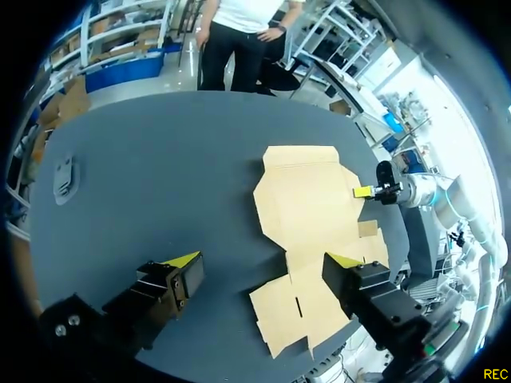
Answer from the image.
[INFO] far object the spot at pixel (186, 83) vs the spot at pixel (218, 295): the spot at pixel (186, 83)
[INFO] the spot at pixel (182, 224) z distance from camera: 23.2 cm
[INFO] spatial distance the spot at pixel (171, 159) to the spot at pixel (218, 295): 23.9 cm
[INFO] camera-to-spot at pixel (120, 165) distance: 21.6 cm
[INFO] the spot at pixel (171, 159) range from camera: 26.3 cm
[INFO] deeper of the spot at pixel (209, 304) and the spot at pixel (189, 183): the spot at pixel (189, 183)
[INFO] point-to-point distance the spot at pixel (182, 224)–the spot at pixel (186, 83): 183.1 cm
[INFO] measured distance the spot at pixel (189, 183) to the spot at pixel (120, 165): 14.3 cm
